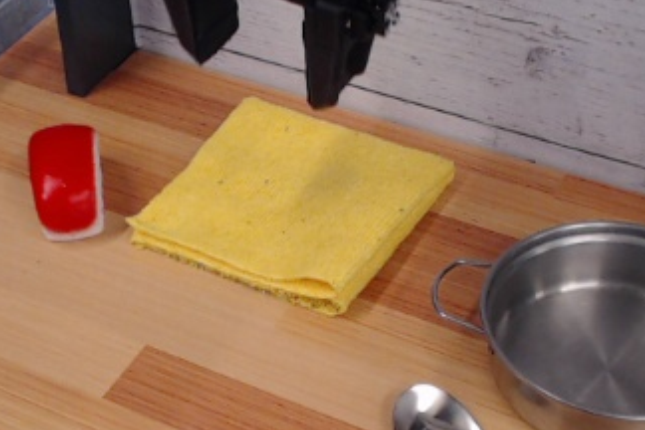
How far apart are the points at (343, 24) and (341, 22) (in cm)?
0.2
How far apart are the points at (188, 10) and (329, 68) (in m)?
0.06
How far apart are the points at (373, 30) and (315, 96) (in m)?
0.04
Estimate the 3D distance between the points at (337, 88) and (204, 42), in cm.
6.2
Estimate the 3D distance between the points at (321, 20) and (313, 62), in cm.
2.1
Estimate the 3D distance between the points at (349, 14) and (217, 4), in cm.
7.2
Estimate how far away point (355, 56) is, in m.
0.43
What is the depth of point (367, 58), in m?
0.43
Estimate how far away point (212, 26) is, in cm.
45.1
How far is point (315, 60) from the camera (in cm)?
41.3
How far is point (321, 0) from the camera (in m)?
0.39
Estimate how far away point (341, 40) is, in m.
0.40
